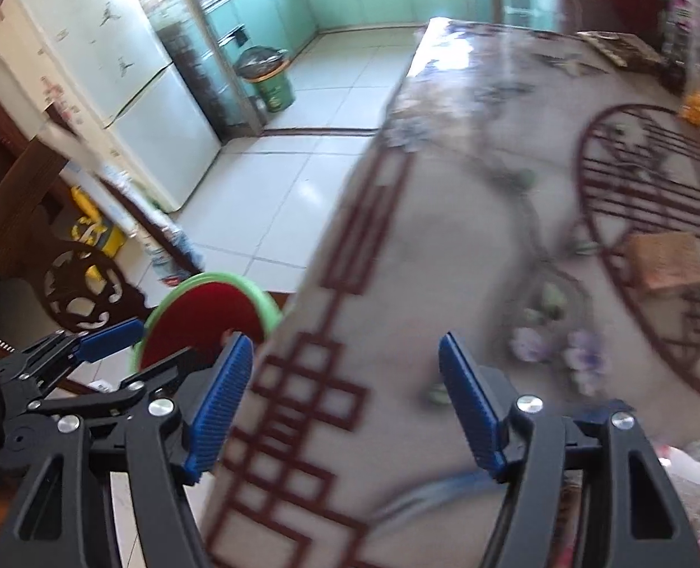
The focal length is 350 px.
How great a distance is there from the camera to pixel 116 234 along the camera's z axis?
153.0 centimetres

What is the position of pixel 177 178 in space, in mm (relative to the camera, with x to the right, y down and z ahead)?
(-868, -511, 1518)

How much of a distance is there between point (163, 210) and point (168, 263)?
1162 mm

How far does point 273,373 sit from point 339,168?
1.303 metres

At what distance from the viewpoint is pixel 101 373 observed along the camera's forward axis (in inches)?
47.97

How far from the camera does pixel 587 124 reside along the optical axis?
320 millimetres

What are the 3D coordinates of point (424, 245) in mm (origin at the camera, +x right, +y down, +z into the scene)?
(66, -34, 300)

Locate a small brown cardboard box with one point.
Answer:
(666, 258)

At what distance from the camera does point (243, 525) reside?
0.214 m

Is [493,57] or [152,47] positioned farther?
[152,47]

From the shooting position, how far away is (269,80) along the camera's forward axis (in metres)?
1.624

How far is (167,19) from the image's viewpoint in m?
1.127

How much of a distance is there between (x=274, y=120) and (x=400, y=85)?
1.570m

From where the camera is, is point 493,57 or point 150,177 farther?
point 150,177

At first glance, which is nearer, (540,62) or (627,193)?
(627,193)

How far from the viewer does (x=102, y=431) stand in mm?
73

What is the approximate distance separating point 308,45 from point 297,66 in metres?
0.372

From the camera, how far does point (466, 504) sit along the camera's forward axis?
0.196 m
